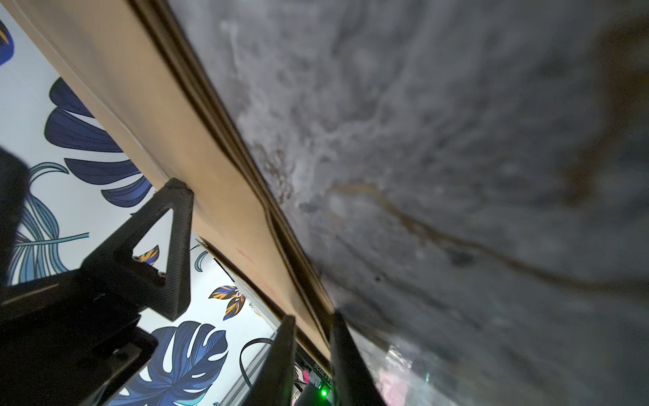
The spot at pixel (164, 364) sits 0.423 meters from the camera.
The spot at pixel (53, 338) sits 0.107 meters from the camera.
The actual distance between the spot at pixel (147, 278) and the spot at pixel (128, 171) is close to 0.263 meters.
The segment joining the spot at pixel (125, 250) and the spot at pixel (258, 351) has a length of 0.530 meters.
The spot at pixel (147, 278) lies at roughly 0.149 meters from the camera.
Measured from the camera, the farther of the spot at pixel (258, 351) and the spot at pixel (125, 250) is the spot at pixel (258, 351).
